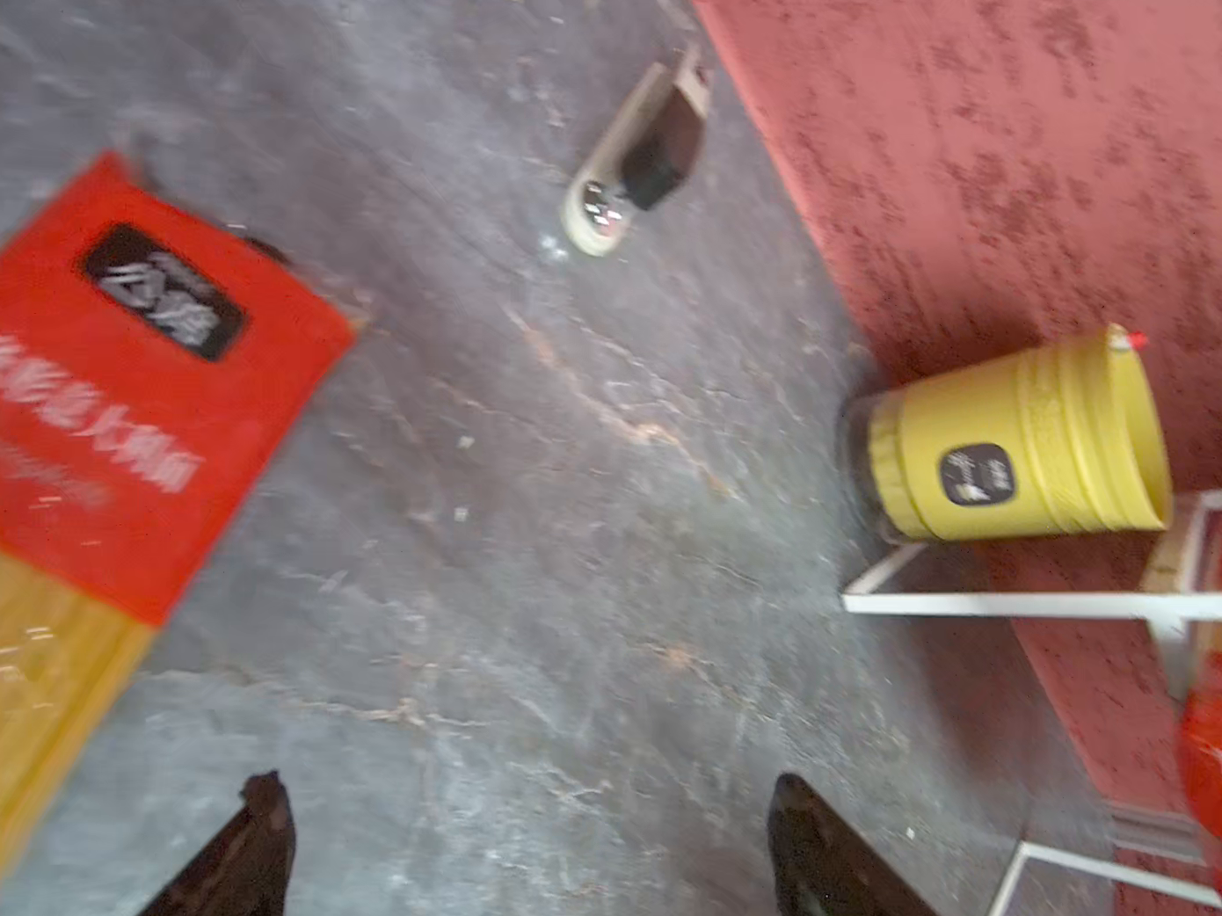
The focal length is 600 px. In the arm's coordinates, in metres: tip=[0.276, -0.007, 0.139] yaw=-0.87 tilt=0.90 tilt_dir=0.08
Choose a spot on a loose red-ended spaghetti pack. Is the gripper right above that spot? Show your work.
Loose red-ended spaghetti pack: at (12, 461)
Where the gripper would land: (290, 719)
Error right in the picture ~ -0.077 m
Error up in the picture ~ 0.064 m
Picture right, in the arm's axes = (cos(yaw), sin(yaw)) = (cos(-0.87), sin(-0.87)) = (0.645, -0.764)
Picture up, in the arm's axes = (-sin(yaw), cos(yaw)) = (0.764, 0.645)
Move = error right * picture right + error up * picture up = -0.077 * (0.645, -0.764) + 0.064 * (0.764, 0.645) = (-0.001, 0.100) m
Goal = tip + move = (0.276, -0.007) + (-0.001, 0.100) = (0.275, 0.093) m
Length of the move = sqrt((-0.001)**2 + 0.100**2) = 0.100 m
Lined up (within 0.02 m)? 0.100 >= 0.02, so no
